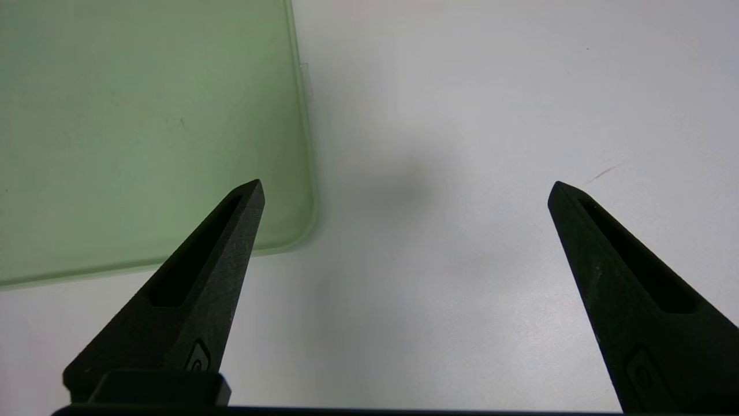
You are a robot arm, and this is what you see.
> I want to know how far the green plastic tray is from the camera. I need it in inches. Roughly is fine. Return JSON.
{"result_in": 12}
